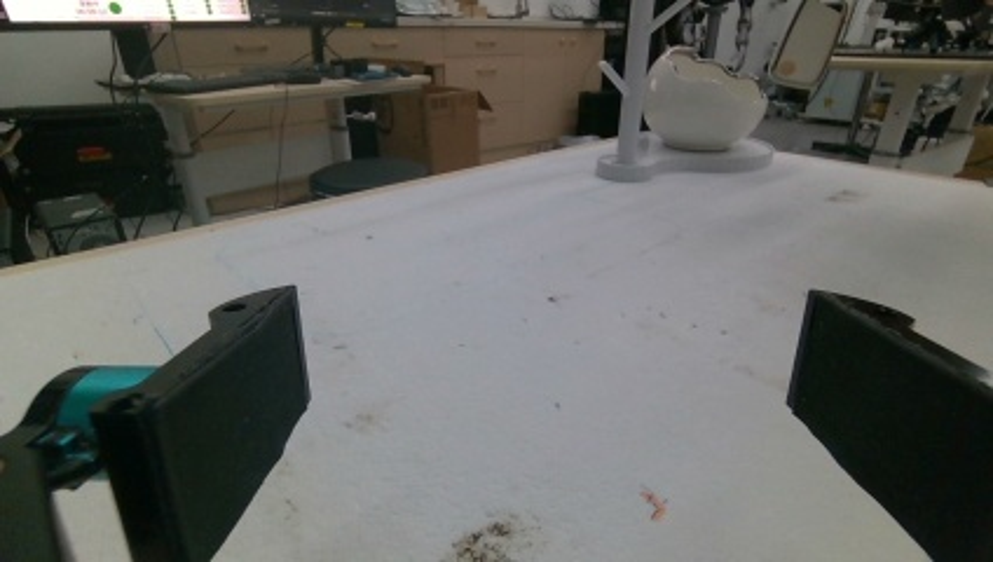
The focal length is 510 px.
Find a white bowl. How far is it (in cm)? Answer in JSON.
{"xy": [706, 101], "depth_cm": 53.0}
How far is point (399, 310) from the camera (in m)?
0.274
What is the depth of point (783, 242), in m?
0.361
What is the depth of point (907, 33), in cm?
189.4
